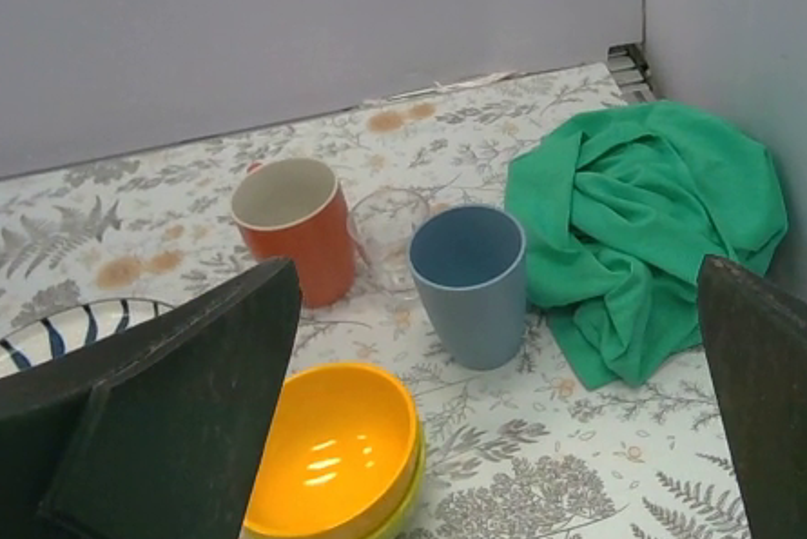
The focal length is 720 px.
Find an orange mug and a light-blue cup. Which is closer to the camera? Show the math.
Orange mug: pixel (278, 205), depth ≈ 56.0 cm
Light-blue cup: pixel (468, 251), depth ≈ 50.5 cm
Comparison: 50.5 < 56.0
Closer: light-blue cup
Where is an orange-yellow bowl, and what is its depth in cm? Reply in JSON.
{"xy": [340, 463], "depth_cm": 43.9}
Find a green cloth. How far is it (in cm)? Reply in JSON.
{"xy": [637, 191], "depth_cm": 51.0}
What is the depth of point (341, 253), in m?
0.547
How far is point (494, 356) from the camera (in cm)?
49.6
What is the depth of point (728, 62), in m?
0.606
